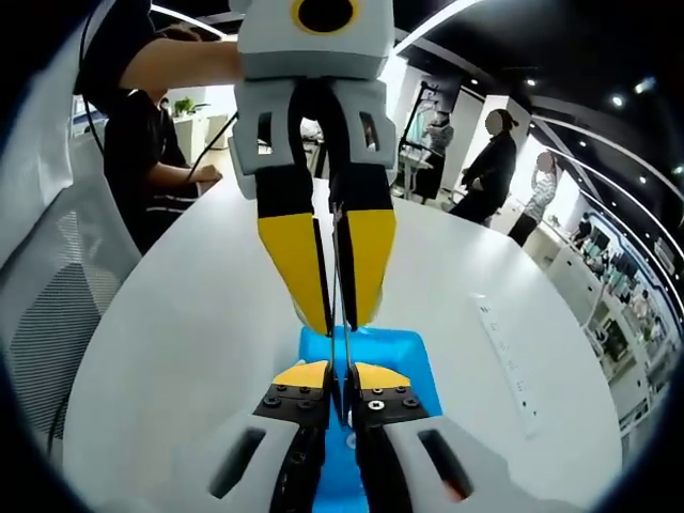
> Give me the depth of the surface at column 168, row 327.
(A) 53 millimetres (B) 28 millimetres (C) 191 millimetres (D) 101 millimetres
(C) 191 millimetres
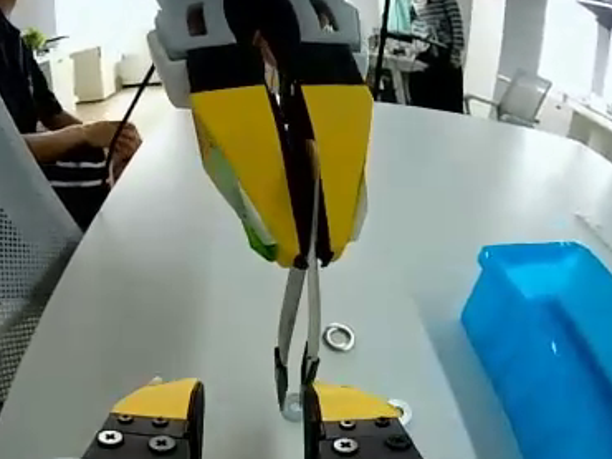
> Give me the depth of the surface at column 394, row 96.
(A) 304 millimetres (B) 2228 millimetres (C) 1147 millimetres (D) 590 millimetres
(B) 2228 millimetres
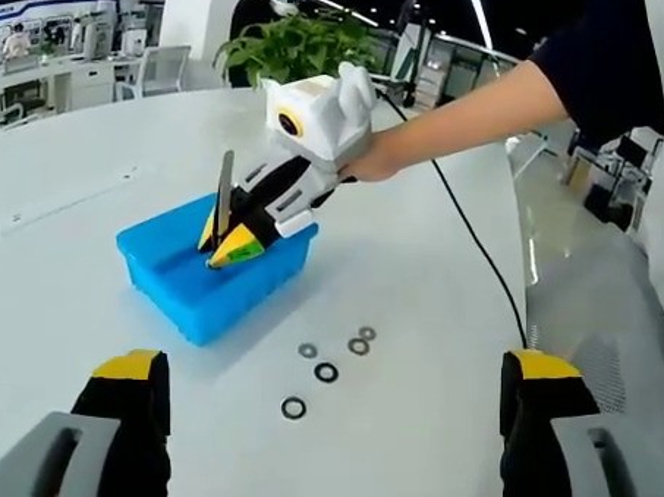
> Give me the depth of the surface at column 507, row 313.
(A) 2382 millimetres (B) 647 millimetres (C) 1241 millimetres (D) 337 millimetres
(D) 337 millimetres
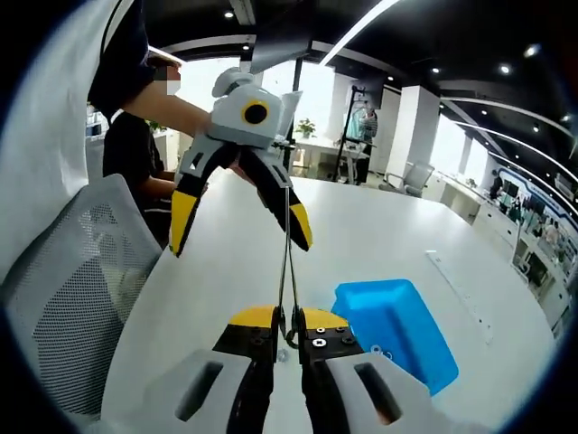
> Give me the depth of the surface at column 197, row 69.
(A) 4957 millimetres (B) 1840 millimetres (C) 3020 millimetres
(C) 3020 millimetres
